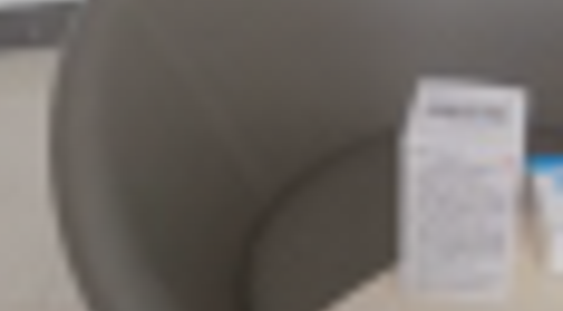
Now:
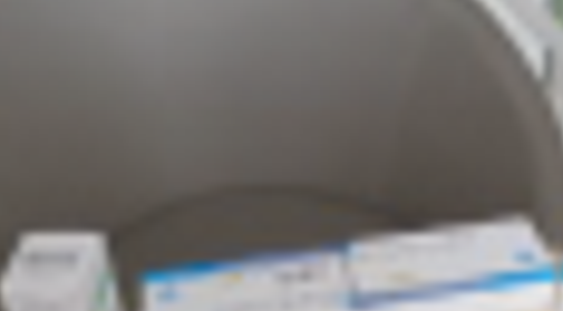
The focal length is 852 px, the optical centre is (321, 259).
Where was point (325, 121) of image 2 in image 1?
out of view
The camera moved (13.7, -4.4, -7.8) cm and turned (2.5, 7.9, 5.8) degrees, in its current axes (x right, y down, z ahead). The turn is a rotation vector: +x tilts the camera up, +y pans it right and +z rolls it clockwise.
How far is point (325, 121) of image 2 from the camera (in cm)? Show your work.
Same point in image 1: out of view, so can't triangulate
Depth ~ 105.8 cm
